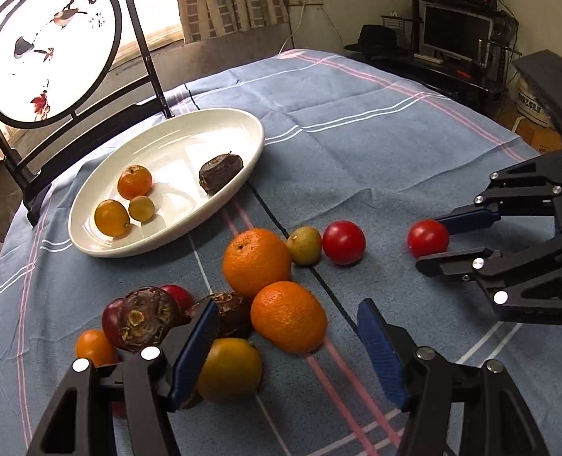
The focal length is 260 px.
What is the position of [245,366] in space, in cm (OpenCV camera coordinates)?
(-1.8, 6.9, 11.3)

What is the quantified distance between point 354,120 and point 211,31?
829 millimetres

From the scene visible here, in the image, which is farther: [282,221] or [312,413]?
[282,221]

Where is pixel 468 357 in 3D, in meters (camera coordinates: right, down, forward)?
(0.116, 0.079, 0.110)

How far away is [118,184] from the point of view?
0.240m

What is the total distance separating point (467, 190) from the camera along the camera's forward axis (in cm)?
20.2

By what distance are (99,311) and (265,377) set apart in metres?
0.158

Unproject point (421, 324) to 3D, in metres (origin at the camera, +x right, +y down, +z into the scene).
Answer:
(0.088, 0.060, 0.135)

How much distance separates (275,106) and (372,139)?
0.592 ft

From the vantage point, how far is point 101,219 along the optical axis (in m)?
0.204

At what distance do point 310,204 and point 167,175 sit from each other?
0.597ft

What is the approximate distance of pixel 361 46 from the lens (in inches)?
39.28

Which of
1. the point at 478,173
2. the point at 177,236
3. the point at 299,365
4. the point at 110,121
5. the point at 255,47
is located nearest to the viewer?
the point at 299,365

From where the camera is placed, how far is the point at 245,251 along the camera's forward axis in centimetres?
15.2

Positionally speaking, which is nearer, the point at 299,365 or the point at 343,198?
the point at 299,365

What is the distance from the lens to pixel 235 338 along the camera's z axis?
12.5 centimetres

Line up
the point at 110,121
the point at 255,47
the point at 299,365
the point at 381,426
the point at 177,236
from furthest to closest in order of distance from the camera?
the point at 255,47 → the point at 110,121 → the point at 177,236 → the point at 299,365 → the point at 381,426

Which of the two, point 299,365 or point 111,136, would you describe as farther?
point 111,136

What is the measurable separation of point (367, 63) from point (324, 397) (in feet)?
4.540

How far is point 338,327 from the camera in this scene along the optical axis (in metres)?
0.147

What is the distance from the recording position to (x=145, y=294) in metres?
0.126

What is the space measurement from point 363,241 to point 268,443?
5.52 inches

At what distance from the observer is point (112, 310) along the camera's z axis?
0.458 feet
